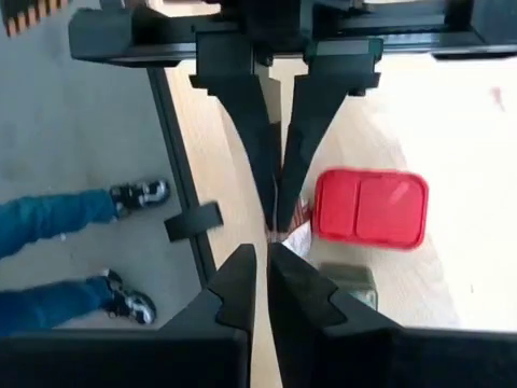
how wide the red box is? Answer in millimetres. Return JSON. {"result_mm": 65}
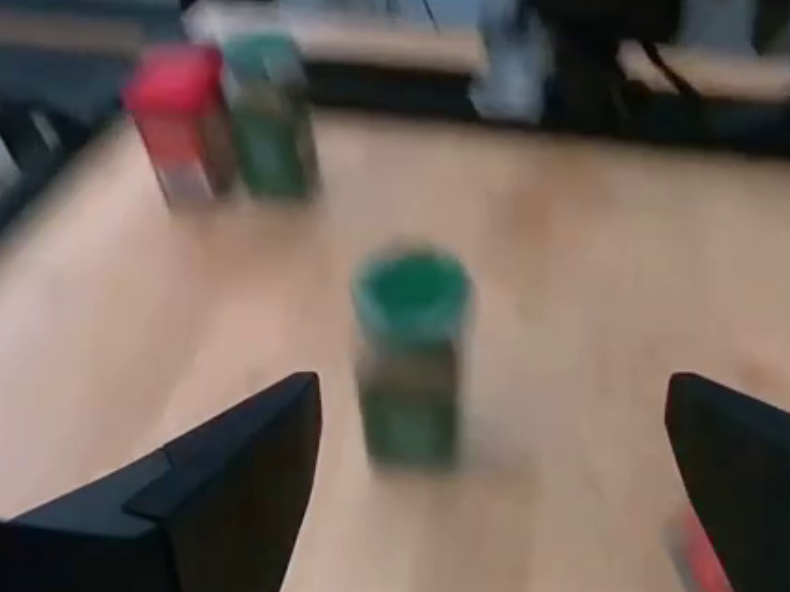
how wide the jar is? Answer in millimetres. Return JSON. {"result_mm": 36}
